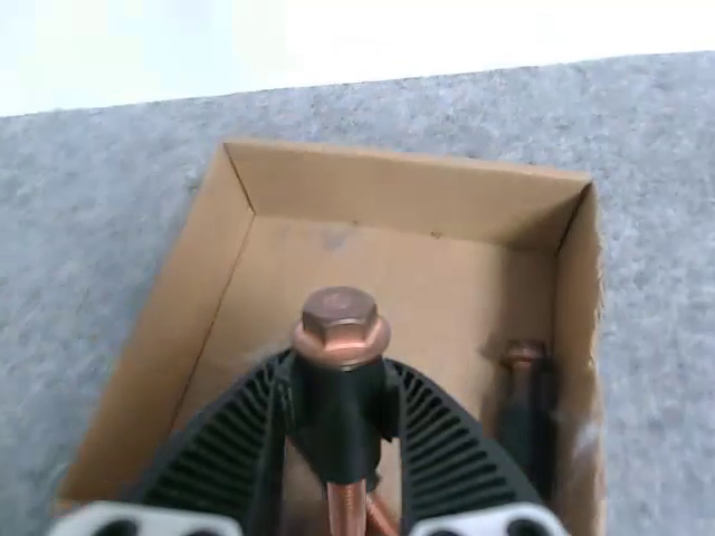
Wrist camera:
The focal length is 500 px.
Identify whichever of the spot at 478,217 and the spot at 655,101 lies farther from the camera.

the spot at 655,101

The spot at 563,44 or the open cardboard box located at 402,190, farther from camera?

the spot at 563,44

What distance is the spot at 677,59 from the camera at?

297 mm

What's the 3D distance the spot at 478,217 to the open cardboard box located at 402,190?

37 mm

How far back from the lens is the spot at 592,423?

154 mm

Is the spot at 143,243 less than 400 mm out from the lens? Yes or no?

yes

